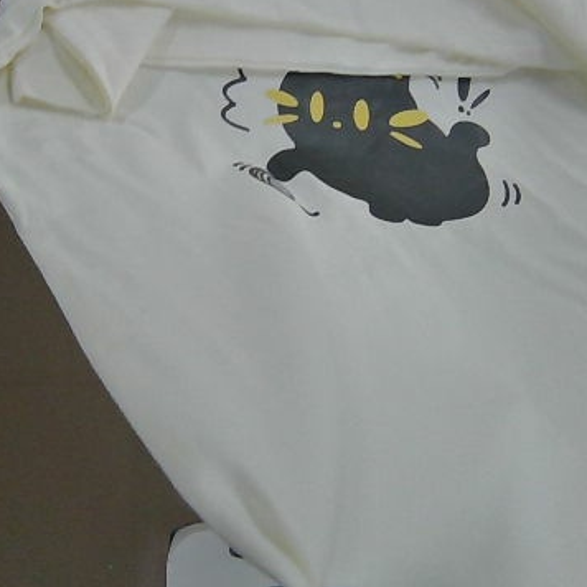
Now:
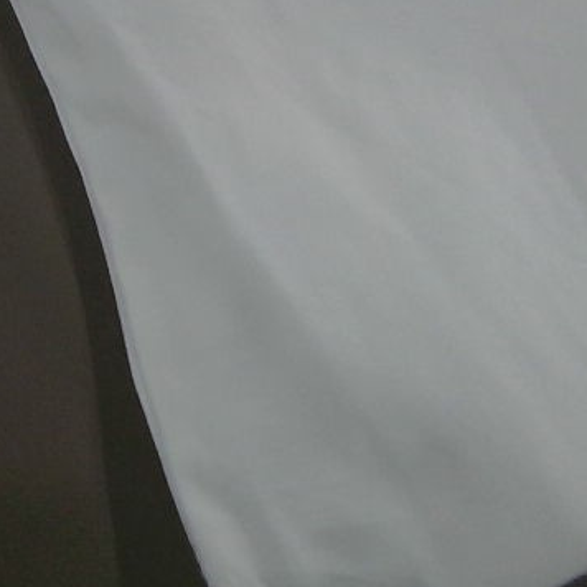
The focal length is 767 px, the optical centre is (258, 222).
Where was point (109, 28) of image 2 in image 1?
out of view
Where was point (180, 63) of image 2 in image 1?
out of view
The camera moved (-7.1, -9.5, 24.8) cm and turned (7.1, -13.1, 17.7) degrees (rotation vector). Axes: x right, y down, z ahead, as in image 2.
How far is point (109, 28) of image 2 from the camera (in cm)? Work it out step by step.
Match in image 1: out of view, so can't triangulate
Estimated depth: about 20.9 cm
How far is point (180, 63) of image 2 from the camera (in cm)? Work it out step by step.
Match in image 1: out of view, so can't triangulate
Estimated depth: about 20.9 cm
